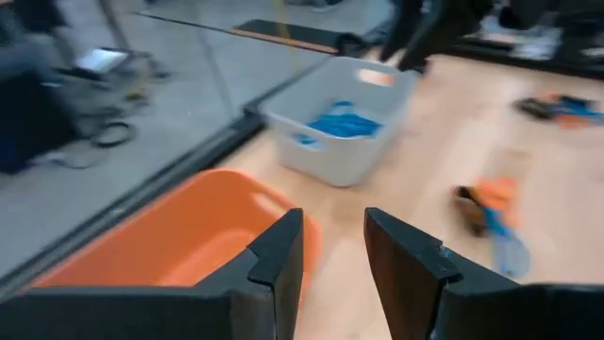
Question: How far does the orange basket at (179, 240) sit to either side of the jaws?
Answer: 0.133m left, approximately.

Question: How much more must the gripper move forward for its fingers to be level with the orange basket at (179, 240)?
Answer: 0.163m in the pointing direction.

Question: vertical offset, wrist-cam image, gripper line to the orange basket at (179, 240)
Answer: Nudge it 0.109m down.

